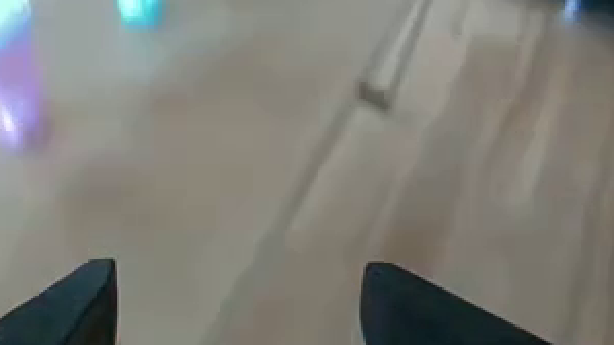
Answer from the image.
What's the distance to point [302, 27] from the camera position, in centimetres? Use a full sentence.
The estimated depth of point [302, 27] from the camera is 32.7 cm.

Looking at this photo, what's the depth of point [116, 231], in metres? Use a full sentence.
Relative to the camera, point [116, 231] sits at a depth of 0.237 m.

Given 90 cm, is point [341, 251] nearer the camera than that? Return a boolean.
True

